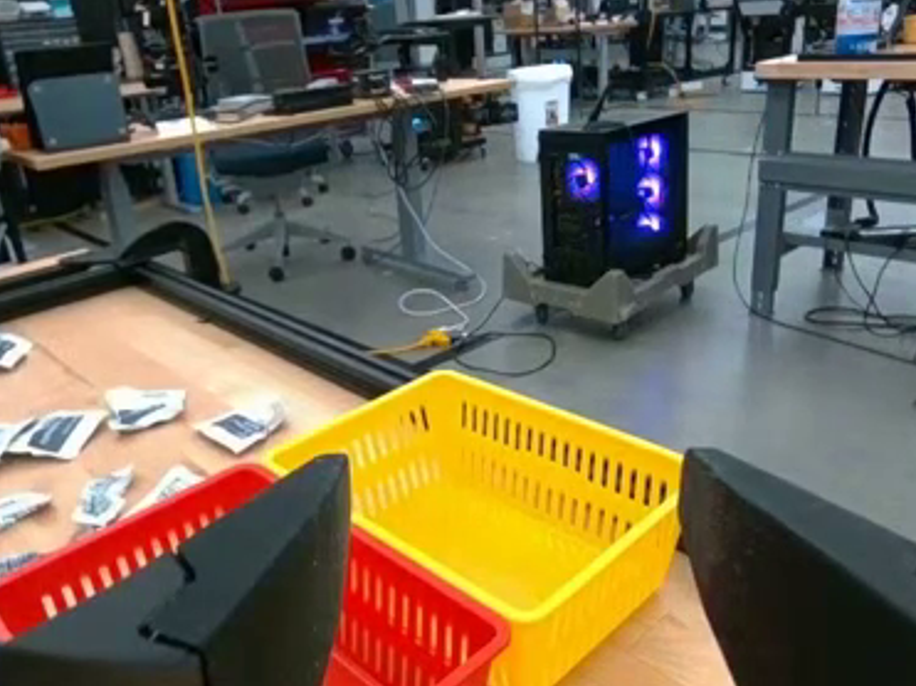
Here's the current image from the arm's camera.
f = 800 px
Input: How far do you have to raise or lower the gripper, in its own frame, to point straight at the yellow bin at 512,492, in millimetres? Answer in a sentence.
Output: It's 140 millimetres down.
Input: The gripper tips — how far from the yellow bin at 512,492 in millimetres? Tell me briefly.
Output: 272 millimetres from the fingertips.
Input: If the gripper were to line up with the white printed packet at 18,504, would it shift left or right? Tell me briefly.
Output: The white printed packet at 18,504? left.
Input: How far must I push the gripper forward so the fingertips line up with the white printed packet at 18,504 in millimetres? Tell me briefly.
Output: Roughly 266 millimetres ahead of the tips.
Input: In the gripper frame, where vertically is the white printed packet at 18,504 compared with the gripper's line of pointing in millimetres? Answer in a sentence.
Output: Move 169 millimetres down.
